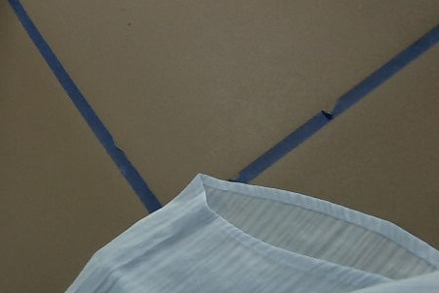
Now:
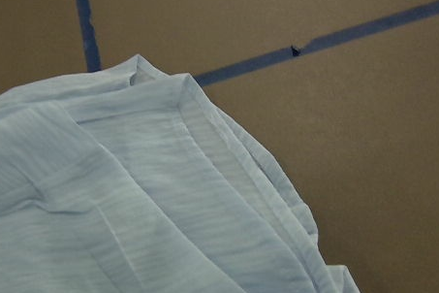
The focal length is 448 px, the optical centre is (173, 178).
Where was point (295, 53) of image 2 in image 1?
[328, 117]
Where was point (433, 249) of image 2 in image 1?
out of view
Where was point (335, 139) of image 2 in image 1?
[410, 187]
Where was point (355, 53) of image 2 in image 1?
[384, 100]
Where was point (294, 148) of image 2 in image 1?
[376, 209]
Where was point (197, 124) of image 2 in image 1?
[273, 215]
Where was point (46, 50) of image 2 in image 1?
[84, 187]
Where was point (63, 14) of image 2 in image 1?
[84, 145]
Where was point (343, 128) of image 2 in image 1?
[411, 174]
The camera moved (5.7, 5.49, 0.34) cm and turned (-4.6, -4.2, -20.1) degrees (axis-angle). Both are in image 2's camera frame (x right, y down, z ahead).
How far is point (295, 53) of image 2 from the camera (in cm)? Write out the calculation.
Same point in image 1: (328, 117)
Lens distortion: small
Without the rotation = (328, 117) rotated by (4.6, 4.2, 20.1) degrees = (385, 144)
Disparity in y = 144 - 53 = 91 px
Pixels from centre = 144 - 178 = -34 px
Depth = (focal length * move down - pixels from centre * move ahead) / disparity = (448 * 5.49 - (-34) * 0.34) / 91 = (2459.52 - (-11.56)) / 91 = 2471.08 / 91 = 27.2 cm
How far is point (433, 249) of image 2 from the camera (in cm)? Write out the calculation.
Same point in image 1: out of view, so can't triangulate
Depth by eye ~ 20.3 cm
